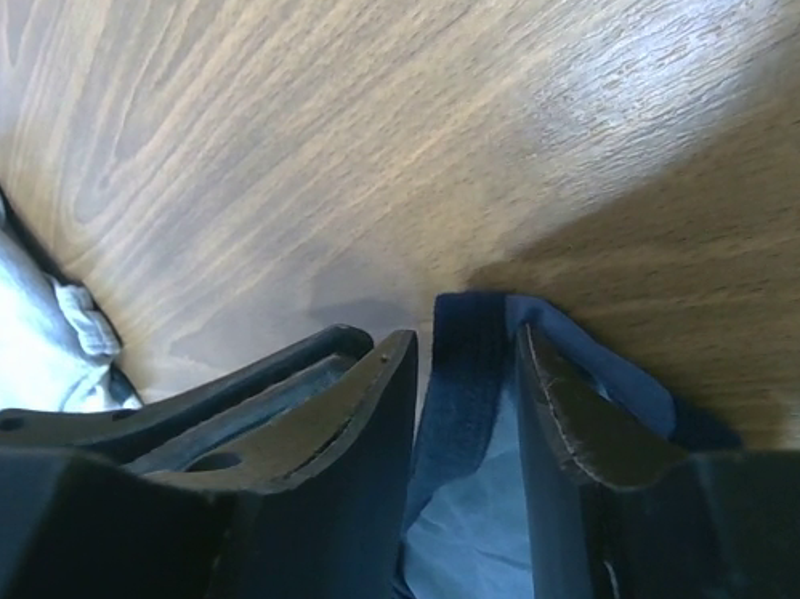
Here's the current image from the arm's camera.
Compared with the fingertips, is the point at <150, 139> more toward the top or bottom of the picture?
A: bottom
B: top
B

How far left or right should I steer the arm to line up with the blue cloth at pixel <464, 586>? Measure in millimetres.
4mm to the left

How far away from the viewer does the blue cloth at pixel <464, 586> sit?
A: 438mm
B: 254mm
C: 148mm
B

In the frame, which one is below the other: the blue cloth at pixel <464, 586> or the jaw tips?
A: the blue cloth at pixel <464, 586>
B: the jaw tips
A

